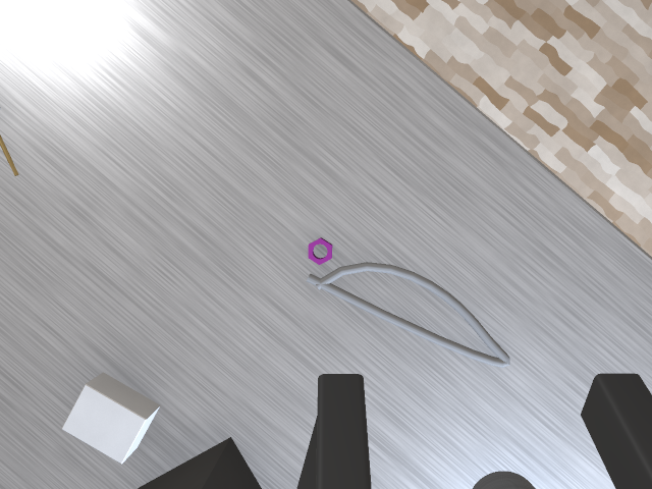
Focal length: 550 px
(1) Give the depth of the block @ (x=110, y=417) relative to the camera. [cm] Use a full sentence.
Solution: The depth of the block @ (x=110, y=417) is 37.5 cm.
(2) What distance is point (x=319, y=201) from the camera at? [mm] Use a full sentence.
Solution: Seen from the camera, point (x=319, y=201) lies at a depth of 382 mm.
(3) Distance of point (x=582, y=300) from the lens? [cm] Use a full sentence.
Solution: Measured from the camera, point (x=582, y=300) is 37.5 cm away.
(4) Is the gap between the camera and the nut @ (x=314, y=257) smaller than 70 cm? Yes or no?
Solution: yes
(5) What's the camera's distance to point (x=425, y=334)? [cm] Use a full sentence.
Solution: Point (x=425, y=334) has a depth from the camera of 37.7 cm.
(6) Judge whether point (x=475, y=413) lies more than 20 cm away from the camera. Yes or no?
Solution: yes
